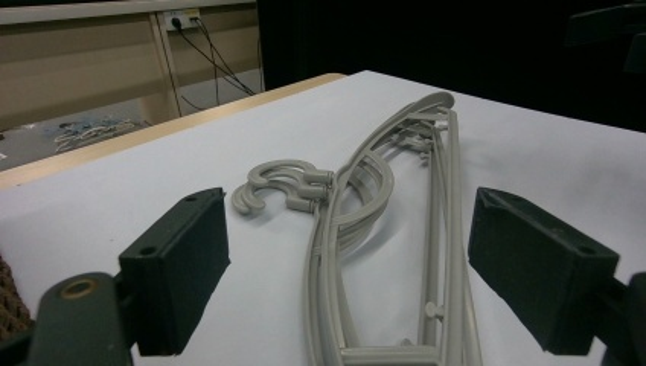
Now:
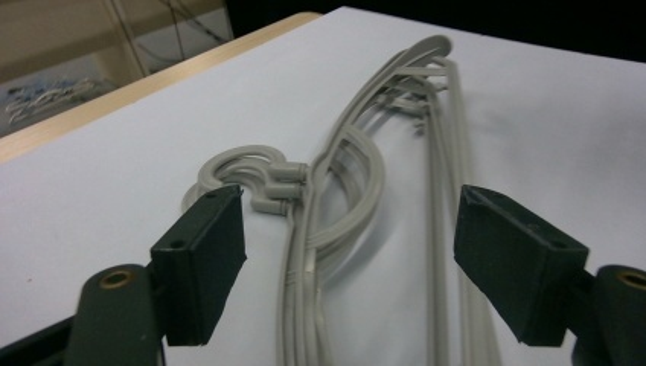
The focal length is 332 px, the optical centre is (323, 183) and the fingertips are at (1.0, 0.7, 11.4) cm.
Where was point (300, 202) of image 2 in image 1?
[325, 201]
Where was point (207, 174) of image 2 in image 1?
[256, 175]
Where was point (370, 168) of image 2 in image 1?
[383, 180]
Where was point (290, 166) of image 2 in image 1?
[320, 173]
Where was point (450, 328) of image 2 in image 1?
[440, 298]
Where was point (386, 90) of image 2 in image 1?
[399, 131]
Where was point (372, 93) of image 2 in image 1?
[388, 129]
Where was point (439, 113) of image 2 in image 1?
[440, 148]
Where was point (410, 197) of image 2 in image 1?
[413, 208]
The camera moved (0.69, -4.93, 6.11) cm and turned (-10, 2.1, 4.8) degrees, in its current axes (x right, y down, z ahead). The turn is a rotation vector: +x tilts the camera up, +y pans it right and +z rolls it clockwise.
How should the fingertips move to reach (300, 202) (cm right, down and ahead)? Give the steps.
Same point in image 1: (325, 201)
Lens distortion: small
Without the rotation = (325, 201) rotated by (10, -2.1, -4.8) degrees = (312, 143)
Parallax in y = 143 - 202 = -59 px
Pixels from centre = 143 - 183 = -40 px
Depth = (focal length * move down - pixels from centre * move ahead) / parallax = (332 * (-4.93) - (-40) * 6.11) / (-59) = (-1636.76 - (-244.4)) / (-59) = -1392.36 / (-59) = 23.6 cm
Right of the camera = (x - centre x) * depth / focal length = (300 - 323) * 23.6 / 332 = -1.6 cm
Down from the camera = (y - centre y) * depth / focal length = (202 - 183) * 23.6 / 332 = 1.4 cm
From the fingertips = (right, down, depth) - fingertips = (-1.6, 1.4, 23.6) - (1.0, 0.7, 11.4) = (-2.6, 0.7, 12.2) cm
Between the fingers? no
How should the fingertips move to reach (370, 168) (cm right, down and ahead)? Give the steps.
Same point in image 1: (383, 180)
Lens distortion: small
Without the rotation = (383, 180) rotated by (10, -2.1, -4.8) degrees = (369, 117)
Parallax in y = 117 - 168 = -51 px
Pixels from centre = 117 - 183 = -66 px
Depth = (focal length * move down - pixels from centre * move ahead) / parallax = (332 * (-4.93) - (-66) * 6.11) / (-51) = (-1636.76 - (-403.26)) / (-51) = -1233.5 / (-51) = 24.2 cm
Right of the camera = (x - centre x) * depth / focal length = (370 - 323) * 24.2 / 332 = 3.4 cm
Down from the camera = (y - centre y) * depth / focal length = (168 - 183) * 24.2 / 332 = -1.1 cm
From the fingertips = (right, down, depth) - fingertips = (3.4, -1.1, 24.2) - (1.0, 0.7, 11.4) = (2.4, -1.8, 12.8) cm
Between the fingers? no
